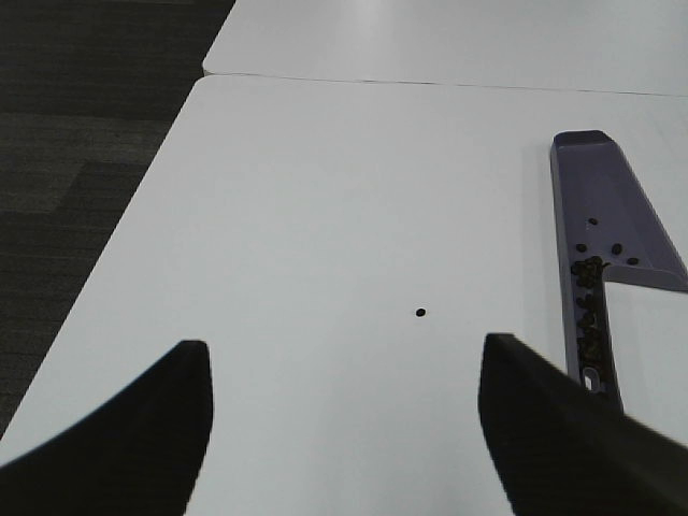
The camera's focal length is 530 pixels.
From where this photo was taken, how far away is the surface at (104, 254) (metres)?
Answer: Close to 0.488 metres.
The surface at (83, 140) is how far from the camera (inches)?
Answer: Looks like 71.5 inches.
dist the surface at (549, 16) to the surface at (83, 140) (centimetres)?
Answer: Just about 157.2 centimetres.
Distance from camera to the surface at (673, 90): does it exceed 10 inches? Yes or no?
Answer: Yes
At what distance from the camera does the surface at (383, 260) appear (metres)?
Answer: About 0.483 metres.
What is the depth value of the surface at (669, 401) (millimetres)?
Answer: Looks like 397 millimetres.
